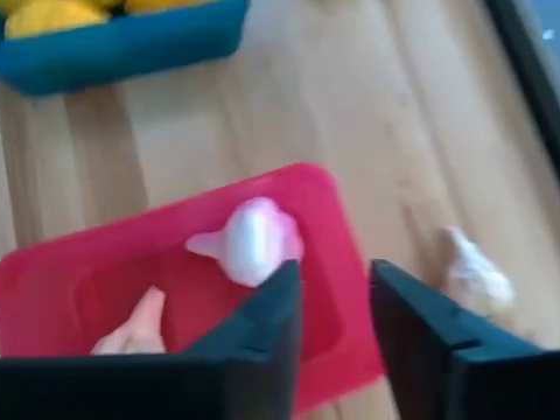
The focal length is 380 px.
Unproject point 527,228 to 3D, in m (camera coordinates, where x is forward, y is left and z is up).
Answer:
(0.287, -0.198, -0.014)

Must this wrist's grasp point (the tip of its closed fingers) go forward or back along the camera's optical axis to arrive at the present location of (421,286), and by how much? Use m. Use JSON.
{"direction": "back", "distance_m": 0.024}

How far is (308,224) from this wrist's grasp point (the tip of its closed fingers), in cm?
16.4

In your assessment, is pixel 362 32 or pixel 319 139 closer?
pixel 319 139

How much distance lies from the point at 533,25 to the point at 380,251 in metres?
0.25

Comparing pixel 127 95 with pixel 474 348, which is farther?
pixel 127 95

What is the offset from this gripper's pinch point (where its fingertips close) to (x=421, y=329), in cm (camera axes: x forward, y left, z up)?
(-3.9, -0.8, -0.4)

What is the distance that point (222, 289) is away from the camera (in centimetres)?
26.4

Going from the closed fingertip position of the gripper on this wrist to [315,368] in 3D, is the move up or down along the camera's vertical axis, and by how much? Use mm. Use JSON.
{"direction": "down", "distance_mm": 88}

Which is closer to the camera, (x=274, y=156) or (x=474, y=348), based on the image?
(x=474, y=348)

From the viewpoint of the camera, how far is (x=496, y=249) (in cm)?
28.2

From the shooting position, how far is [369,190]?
0.29 m

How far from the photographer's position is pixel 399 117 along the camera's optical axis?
0.30 metres

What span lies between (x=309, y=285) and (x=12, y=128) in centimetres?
23.8

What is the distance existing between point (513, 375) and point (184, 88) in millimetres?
294

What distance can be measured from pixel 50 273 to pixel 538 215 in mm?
362

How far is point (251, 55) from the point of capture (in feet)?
1.00

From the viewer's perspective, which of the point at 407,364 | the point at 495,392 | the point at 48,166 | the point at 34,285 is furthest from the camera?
the point at 48,166

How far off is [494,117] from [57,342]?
0.37m

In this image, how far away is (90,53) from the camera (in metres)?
0.25

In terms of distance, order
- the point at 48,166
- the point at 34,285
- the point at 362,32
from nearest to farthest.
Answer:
the point at 34,285
the point at 48,166
the point at 362,32

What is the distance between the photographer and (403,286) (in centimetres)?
8.3

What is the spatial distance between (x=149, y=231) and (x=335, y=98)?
17.3 centimetres

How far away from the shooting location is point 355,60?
0.31 m

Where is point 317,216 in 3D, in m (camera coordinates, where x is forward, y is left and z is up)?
(0.275, -0.028, -0.005)

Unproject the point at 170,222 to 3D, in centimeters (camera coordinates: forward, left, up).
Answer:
(24.6, 6.9, -0.8)

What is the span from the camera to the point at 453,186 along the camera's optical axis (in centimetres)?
29.1
